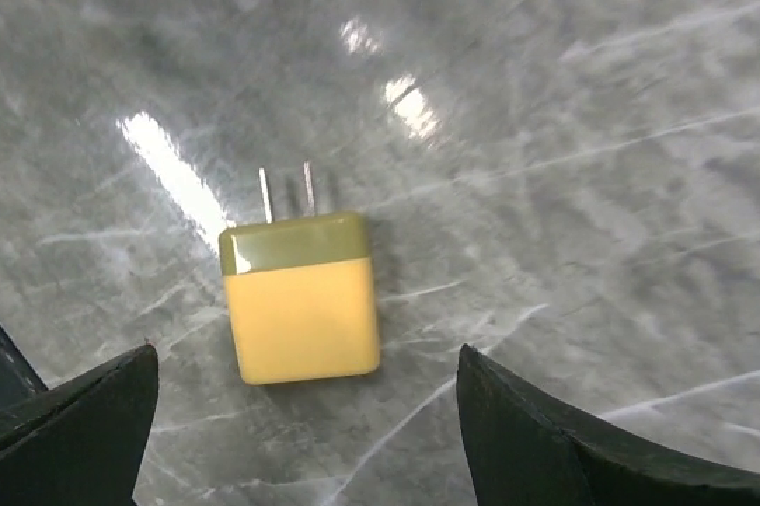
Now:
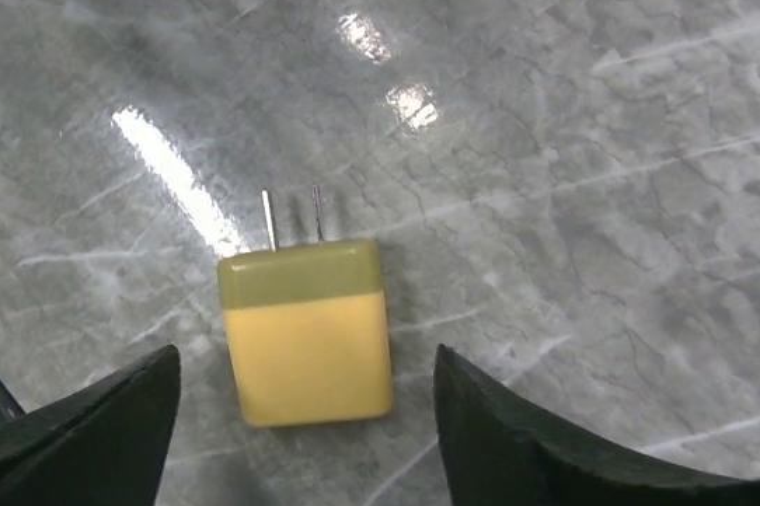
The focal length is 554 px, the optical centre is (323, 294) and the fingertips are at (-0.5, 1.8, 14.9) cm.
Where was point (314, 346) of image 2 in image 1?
[307, 309]
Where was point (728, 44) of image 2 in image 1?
[686, 33]
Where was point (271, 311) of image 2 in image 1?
[268, 276]
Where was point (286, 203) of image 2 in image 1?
[283, 184]
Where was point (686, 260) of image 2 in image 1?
[653, 232]
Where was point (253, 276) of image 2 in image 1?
[251, 244]
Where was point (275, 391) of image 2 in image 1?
[271, 352]
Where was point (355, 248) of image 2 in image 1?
[344, 218]
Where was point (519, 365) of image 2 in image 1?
[499, 332]
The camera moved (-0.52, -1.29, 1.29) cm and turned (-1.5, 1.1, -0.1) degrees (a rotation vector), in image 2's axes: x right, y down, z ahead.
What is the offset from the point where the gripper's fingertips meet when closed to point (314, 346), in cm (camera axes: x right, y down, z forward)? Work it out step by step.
Match in image 1: (307, 309)
Lens distortion: small
With the camera's turn undone = (307, 309) rotated by (1.5, -1.1, 0.1) degrees = (296, 294)
Disparity in y = 294 - 346 = -52 px
Pixels from centre = 294 - 294 = 0 px
Depth = (focal length * move down - pixels from centre * move ahead) / disparity = (554 * (-1.29) - 0 * 1.29) / (-52) = (-714.66 - 0) / (-52) = -714.66 / (-52) = 13.7 cm
Right of the camera = (x - centre x) * depth / focal length = (314 - 323) * 13.7 / 554 = -0.2 cm
Down from the camera = (y - centre y) * depth / focal length = (346 - 294) * 13.7 / 554 = 1.3 cm
From the fingertips = (right, down, depth) - fingertips = (-0.2, 1.3, 13.7) - (-0.5, 1.8, 14.9) = (0.3, -0.5, -1.2) cm
Is that point where the fingertips would close? maybe
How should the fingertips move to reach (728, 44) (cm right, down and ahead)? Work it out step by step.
Match in image 1: (686, 33)
Lens distortion: small
With the camera's turn undone = (686, 33) rotated by (1.5, -1.1, 0.1) degrees = (676, 19)
Disparity in x = 676 - 728 = -52 px
Pixels from centre = 676 - 323 = 353 px
Depth = (focal length * move right - pixels from centre * move ahead) / disparity = (554 * (-0.52) - 353 * 1.29) / (-52) = (-288.08 - 455.37) / (-52) = -743.45 / (-52) = 14.3 cm
Right of the camera ~ 10.6 cm
Down from the camera ~ -6.6 cm
From the fingertips = (right, down, depth) - fingertips = (10.6, -6.6, 14.3) - (-0.5, 1.8, 14.9) = (11.1, -8.4, -0.6) cm
Is that point where the fingertips would close? no
